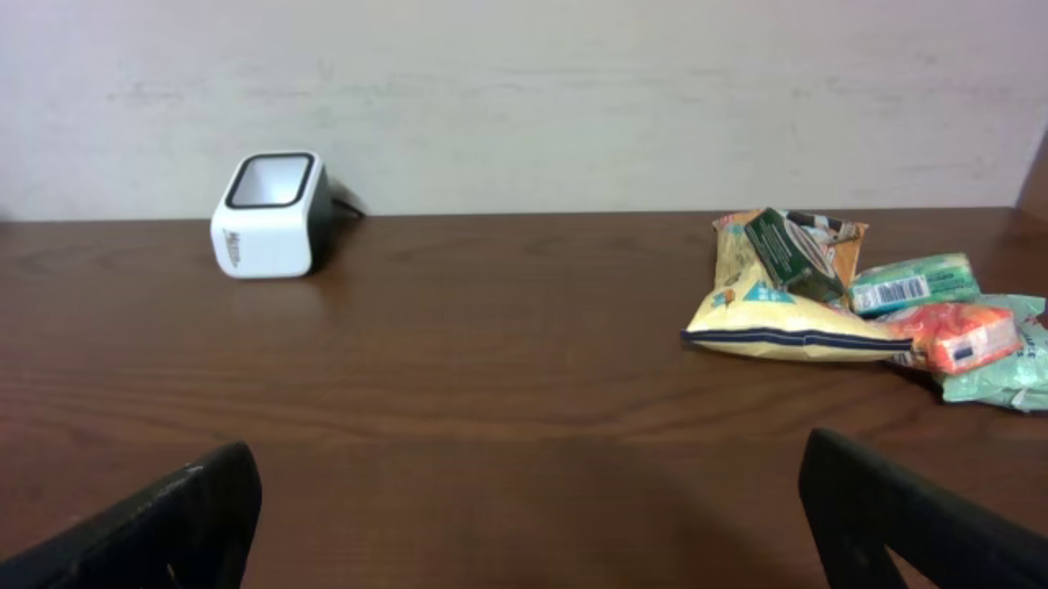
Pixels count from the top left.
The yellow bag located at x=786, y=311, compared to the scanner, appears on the right side in the image.
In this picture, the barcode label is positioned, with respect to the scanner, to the right.
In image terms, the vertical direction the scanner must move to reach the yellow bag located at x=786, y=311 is down.
